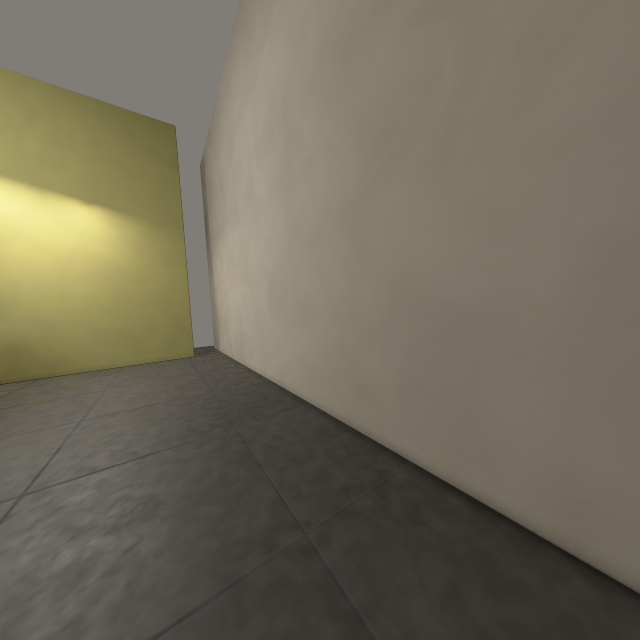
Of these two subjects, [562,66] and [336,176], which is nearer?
[562,66]

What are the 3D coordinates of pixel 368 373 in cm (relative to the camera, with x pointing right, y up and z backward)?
(16.0, -17.6, -75.9)

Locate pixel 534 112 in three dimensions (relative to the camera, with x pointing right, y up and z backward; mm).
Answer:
(362, 351, -390)

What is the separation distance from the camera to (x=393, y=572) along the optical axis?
38.6cm

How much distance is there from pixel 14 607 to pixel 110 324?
7.822 feet

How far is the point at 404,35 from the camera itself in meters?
0.571

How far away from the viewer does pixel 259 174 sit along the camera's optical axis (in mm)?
1400

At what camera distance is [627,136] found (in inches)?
12.45

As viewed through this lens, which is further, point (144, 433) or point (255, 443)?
point (144, 433)

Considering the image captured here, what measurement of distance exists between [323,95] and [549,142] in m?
0.796

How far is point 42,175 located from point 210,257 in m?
1.426

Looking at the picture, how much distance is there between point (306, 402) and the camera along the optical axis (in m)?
1.122

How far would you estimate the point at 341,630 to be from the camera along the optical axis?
32.0 cm

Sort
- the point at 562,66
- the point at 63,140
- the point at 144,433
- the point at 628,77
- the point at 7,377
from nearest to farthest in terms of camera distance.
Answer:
the point at 628,77, the point at 562,66, the point at 144,433, the point at 7,377, the point at 63,140

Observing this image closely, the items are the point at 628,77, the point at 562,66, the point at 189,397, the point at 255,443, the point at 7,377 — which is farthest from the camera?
the point at 7,377

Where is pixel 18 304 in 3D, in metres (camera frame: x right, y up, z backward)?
(-2.440, 0.125, -1.869)

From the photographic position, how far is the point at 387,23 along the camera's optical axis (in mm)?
607

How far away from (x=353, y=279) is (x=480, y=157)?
0.428 metres

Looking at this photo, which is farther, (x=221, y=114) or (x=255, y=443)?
(x=221, y=114)

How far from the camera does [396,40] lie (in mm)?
590

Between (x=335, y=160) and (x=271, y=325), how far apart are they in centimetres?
91.8

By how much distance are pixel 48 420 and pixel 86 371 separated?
4.291ft

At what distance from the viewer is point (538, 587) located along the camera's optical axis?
1.165ft
